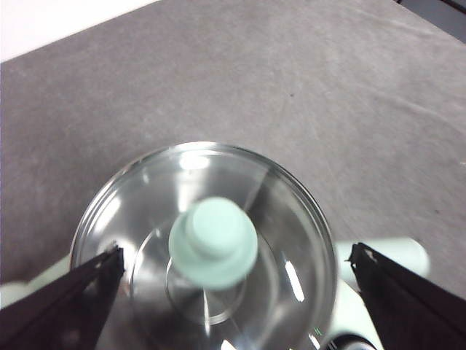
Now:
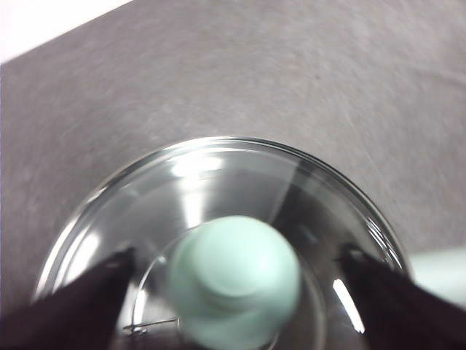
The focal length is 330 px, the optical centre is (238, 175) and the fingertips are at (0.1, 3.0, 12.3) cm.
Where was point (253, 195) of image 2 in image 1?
[231, 188]
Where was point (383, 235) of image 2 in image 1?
[320, 225]
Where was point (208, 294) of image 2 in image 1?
[197, 244]
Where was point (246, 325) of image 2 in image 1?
[221, 269]
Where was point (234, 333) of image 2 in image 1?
[212, 275]
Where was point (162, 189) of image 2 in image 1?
[163, 178]
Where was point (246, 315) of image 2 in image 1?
[221, 263]
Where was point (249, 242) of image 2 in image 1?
[226, 215]
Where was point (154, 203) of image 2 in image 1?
[157, 187]
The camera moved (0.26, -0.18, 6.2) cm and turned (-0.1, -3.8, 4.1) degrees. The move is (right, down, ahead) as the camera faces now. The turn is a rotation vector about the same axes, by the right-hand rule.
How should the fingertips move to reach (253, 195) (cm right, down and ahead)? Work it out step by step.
Same point in image 1: (231, 188)
Lens distortion: small
Corrected for the turn = (231, 188) rotated by (0.1, 3.8, -4.1) degrees = (254, 187)
Parallax in y = 187 − 195 = -8 px, too small to triangulate
Depth ≈ 18.6 cm
Right of the camera = (x − centre x) × depth ÷ focal length = (253 − 238) × 18.6 ÷ 330 = 0.8 cm
Down from the camera = (y − centre y) × depth ÷ focal length = (195 − 175) × 18.6 ÷ 330 = 1.1 cm
Offset = (right, down, depth) − fingertips = (0.8, 1.1, 18.6) − (0.1, 3.0, 12.3) = (0.7, -1.9, 6.3) cm
Between the fingers? no
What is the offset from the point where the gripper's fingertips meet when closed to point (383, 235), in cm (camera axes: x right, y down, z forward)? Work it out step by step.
Same point in image 1: (320, 225)
Lens distortion: small
Corrected for the turn = (320, 225) rotated by (0.1, 3.8, -4.1) degrees = (347, 218)
Parallax in x = 347 − 383 = -36 px
Pixels from centre = 347 − 238 = 109 px
Depth = (focal length × move right − pixels from centre × move ahead) ÷ parallax = (330 × 0.26 − 109 × 6.2) ÷ (-36) = (85.8 − 675.8) ÷ (-36) = -590 ÷ (-36) = 16.4 cm
Right of the camera = (x − centre x) × depth ÷ focal length = (383 − 238) × 16.4 ÷ 330 = 7.2 cm
Down from the camera = (y − centre y) × depth ÷ focal length = (235 − 175) × 16.4 ÷ 330 = 3.0 cm
Offset = (right, down, depth) − fingertips = (7.2, 3.0, 16.4) − (0.1, 3.0, 12.3) = (7.1, 0.0, 4.1) cm
Between the fingers? no
